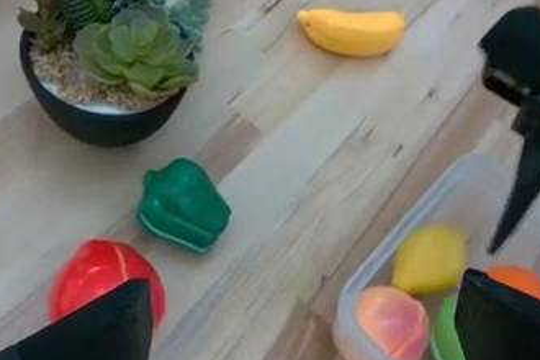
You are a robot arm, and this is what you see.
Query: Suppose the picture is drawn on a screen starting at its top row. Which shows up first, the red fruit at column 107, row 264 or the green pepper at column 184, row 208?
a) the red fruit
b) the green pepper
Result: b
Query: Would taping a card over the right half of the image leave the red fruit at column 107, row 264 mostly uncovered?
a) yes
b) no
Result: a
